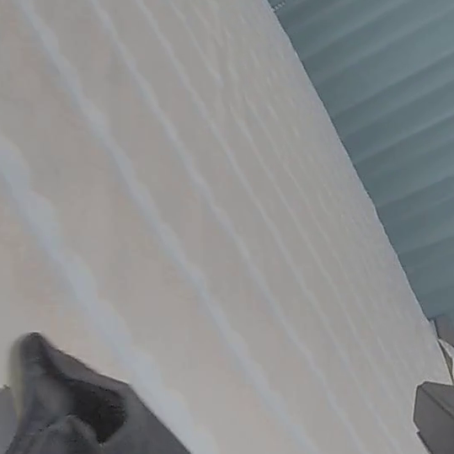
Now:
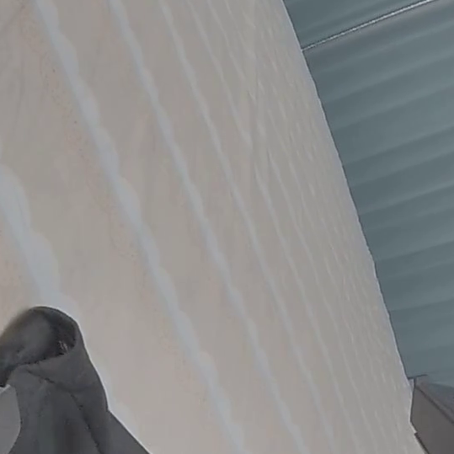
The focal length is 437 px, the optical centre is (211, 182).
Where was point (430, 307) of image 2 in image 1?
[438, 245]
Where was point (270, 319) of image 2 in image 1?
[260, 241]
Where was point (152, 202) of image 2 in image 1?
[119, 122]
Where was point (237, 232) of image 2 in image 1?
[214, 158]
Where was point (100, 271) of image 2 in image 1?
[71, 176]
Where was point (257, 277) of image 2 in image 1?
[241, 201]
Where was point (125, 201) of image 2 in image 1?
[91, 119]
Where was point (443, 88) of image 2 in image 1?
[419, 25]
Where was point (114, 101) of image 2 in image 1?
[71, 34]
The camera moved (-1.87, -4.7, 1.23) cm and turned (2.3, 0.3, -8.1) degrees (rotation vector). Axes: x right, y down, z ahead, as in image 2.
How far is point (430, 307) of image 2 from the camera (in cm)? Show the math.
Match in image 1: (438, 245)
Lens distortion: too large to triangulate
Depth ≈ 143.2 cm
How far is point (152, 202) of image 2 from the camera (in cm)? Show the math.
Match in image 1: (119, 122)
Lens distortion: small
Corrected for the turn = (119, 122) rotated by (-2.3, -0.3, 8.1) degrees = (125, 127)
Shift in y = 127 - 202 = -75 px
Pixels from centre = 127 - 182 = -55 px
Depth = (focal length * move down - pixels from centre * move ahead) / shift = (437 * (-4.7) - (-55) * 1.23) / (-75) = (-2053.9 - (-67.65)) / (-75) = -1986.25 / (-75) = 26.5 cm
